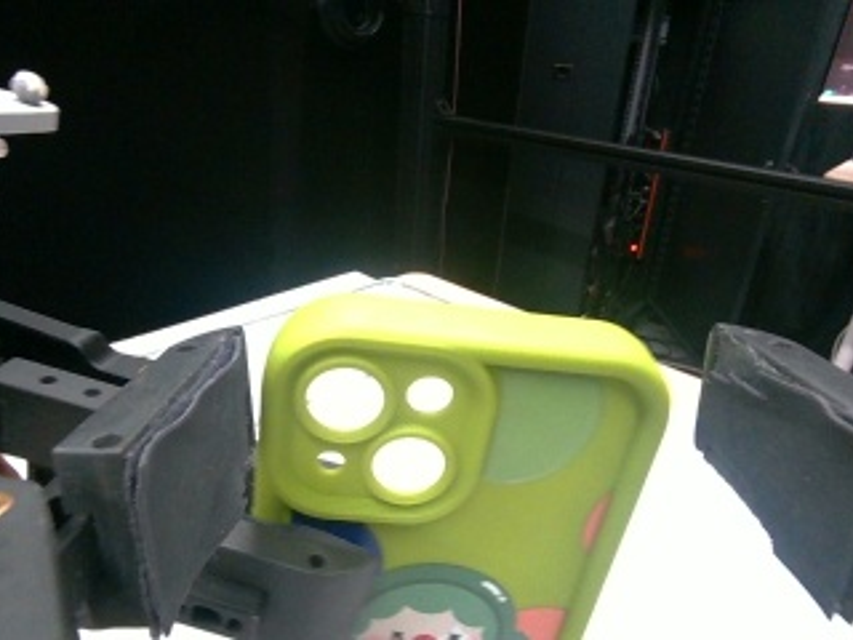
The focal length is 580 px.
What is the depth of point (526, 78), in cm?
159.6
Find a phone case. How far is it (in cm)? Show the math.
Position in the image: (462, 420)
Edges: (258, 455), (635, 496)
Size in pixels = √((635 - 258)² + (496 - 455)²) = 379 px
Physical size ≈ 7.2 cm
Depth = focal length · physical size / size in pixels = 580 · 7.2 / 379 = 11.0 cm
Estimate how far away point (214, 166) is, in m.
0.896
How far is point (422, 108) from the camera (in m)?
1.182
